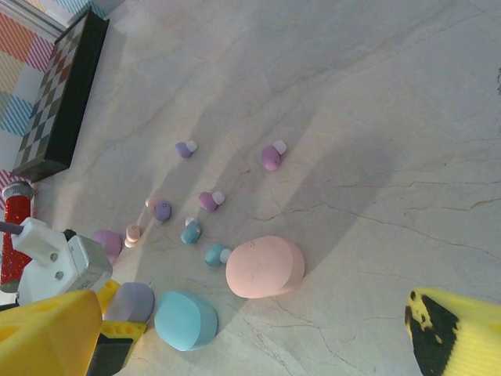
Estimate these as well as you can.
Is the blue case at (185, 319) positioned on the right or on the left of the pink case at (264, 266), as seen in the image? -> left
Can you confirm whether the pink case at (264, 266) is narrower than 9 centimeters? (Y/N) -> Y
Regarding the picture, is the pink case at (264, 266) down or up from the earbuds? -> down
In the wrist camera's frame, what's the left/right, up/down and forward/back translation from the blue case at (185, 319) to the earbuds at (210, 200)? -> right: 1.6 centimeters; up: 9.4 centimeters; forward: 4.2 centimeters
